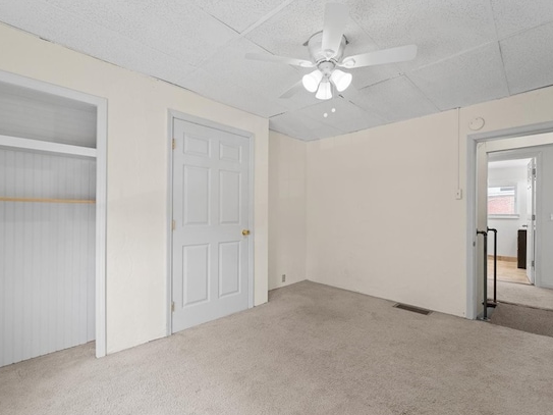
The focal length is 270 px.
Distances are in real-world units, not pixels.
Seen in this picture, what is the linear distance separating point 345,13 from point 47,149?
2354 mm

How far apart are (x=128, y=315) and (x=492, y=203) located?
875cm

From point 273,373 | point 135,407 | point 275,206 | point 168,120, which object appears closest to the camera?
point 135,407

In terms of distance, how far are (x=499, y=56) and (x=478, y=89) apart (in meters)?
0.61

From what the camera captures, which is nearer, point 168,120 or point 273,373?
point 273,373

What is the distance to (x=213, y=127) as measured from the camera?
3.18 metres

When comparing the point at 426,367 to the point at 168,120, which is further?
the point at 168,120

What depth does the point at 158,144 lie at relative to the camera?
2720 mm

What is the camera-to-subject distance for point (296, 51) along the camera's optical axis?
7.10ft

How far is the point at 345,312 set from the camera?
3.36m

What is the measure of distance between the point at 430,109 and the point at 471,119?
0.45m

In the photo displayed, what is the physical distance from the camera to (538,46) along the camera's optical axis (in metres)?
2.04

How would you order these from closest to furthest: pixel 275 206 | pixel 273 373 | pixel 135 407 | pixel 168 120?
1. pixel 135 407
2. pixel 273 373
3. pixel 168 120
4. pixel 275 206

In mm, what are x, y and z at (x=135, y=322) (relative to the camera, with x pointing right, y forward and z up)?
(-1299, 2552, -1066)

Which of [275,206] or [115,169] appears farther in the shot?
[275,206]

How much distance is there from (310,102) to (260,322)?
101 inches

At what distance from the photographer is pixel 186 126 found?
2.95 m

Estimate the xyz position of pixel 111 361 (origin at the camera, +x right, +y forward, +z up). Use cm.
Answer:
(-136, 227, -127)

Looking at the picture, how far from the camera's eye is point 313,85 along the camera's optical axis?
1959 mm

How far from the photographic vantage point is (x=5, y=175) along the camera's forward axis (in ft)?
7.33

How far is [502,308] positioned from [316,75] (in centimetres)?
392

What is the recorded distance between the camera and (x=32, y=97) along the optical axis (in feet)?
7.39

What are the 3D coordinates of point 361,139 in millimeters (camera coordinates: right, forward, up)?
(1298, 4154, 1044)
